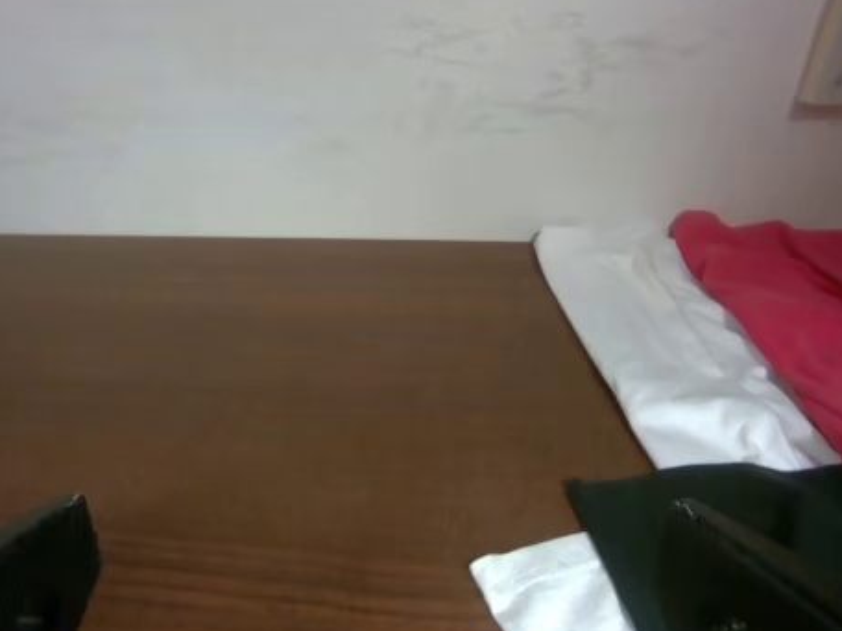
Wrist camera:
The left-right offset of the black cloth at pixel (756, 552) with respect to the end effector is 5 centimeters to the right.
